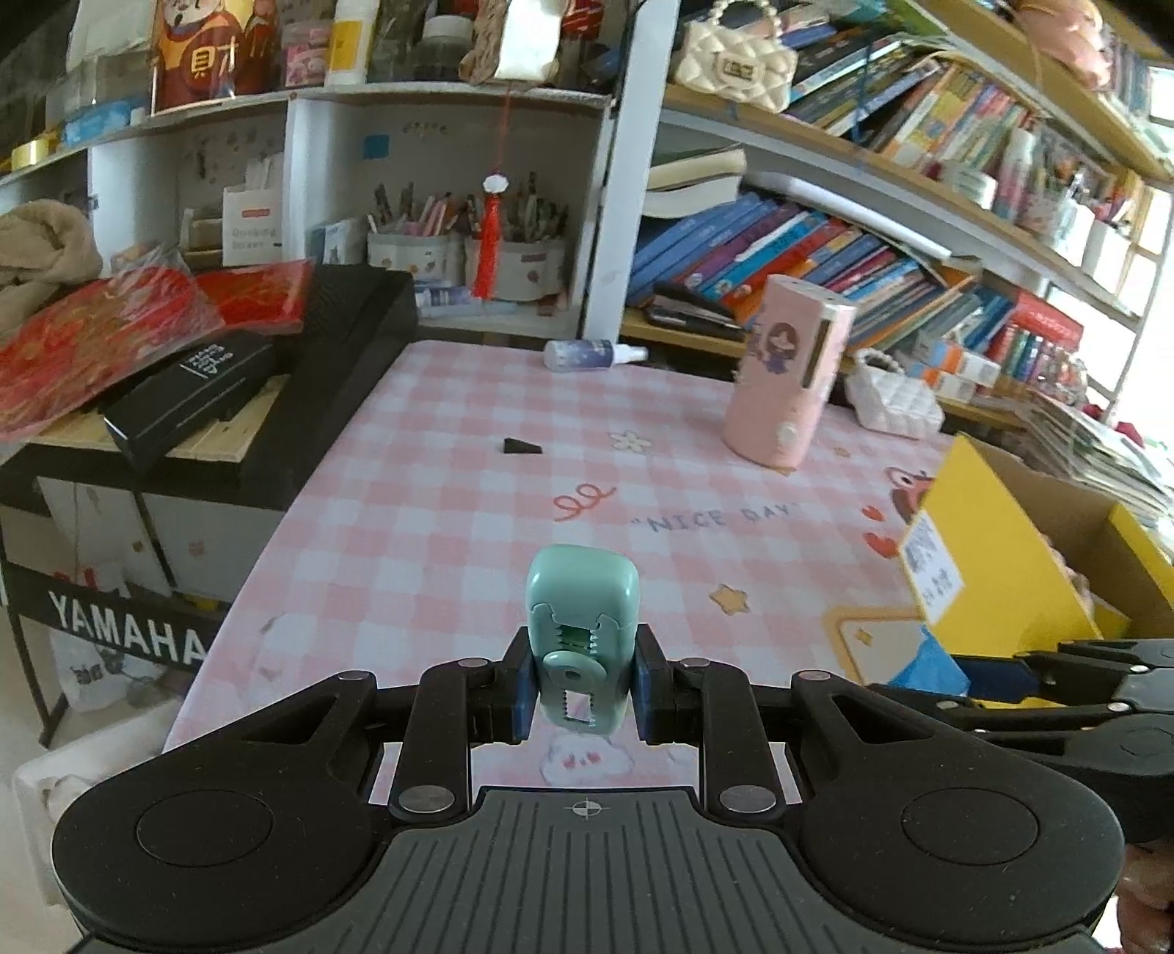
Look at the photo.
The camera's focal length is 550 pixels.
What depth would a depth sensor at the camera report for the white quilted purse at (890, 402)? Tell me briefly.
Answer: Its depth is about 58.7 centimeters.
How distant is the yellow cardboard box at (992, 591) from the white quilted purse at (890, 402)? Tell me briefly.
Answer: 37.4 centimeters
Along the viewing direction, how far away is the yellow cardboard box? Tell me briefly.
Answer: Its depth is about 27.7 centimeters.
